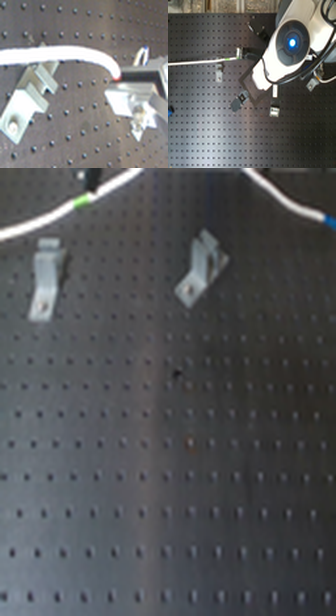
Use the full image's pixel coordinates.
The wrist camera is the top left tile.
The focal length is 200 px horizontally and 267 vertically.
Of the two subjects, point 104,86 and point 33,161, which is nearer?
point 33,161

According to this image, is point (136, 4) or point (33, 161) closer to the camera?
point (33, 161)

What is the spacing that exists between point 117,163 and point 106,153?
1.28 inches

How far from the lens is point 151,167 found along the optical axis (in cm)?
39.3

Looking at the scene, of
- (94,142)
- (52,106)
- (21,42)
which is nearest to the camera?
(21,42)

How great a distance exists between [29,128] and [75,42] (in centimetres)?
10.4

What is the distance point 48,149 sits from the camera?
238 mm

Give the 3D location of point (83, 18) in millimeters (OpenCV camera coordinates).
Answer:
(-1, -69, 276)

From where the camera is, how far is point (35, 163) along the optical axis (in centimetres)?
22.6

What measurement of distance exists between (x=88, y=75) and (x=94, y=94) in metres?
0.023

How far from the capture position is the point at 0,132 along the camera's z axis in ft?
0.658

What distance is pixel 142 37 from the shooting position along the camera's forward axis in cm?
37.0

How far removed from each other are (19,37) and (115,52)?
0.159m

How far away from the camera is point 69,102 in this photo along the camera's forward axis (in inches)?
10.22

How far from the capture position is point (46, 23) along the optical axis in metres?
0.239

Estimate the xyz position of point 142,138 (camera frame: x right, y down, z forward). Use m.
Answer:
(0.110, 0.076, 0.368)

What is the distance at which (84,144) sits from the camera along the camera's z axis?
0.275m
